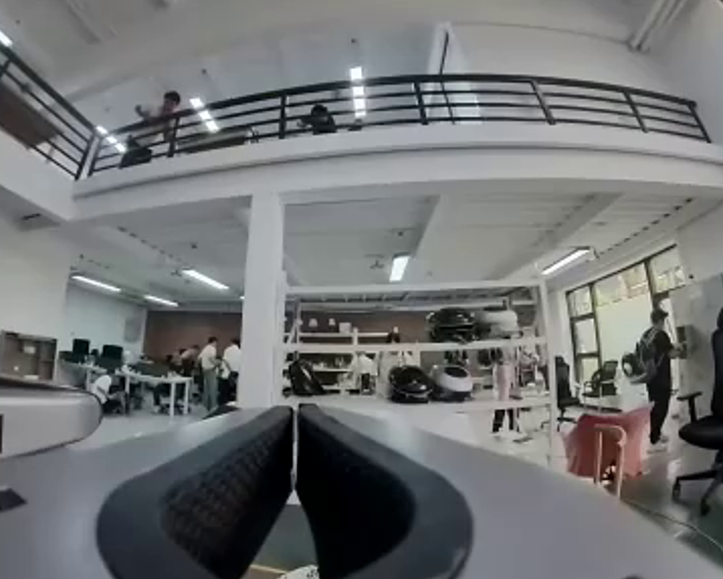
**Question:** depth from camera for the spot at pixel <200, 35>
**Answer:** 2.46 m

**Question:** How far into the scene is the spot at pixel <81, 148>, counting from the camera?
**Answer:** 2.18 m

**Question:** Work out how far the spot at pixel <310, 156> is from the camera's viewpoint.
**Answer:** 2.12 m

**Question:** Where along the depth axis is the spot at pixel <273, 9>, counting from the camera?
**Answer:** 2.48 m

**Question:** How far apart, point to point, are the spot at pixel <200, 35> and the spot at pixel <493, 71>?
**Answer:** 3.24 m

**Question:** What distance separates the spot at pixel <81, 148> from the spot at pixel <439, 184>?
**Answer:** 3.60 m

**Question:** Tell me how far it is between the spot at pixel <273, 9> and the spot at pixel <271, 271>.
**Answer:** 3.04 m

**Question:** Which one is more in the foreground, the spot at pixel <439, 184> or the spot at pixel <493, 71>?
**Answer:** the spot at pixel <439, 184>

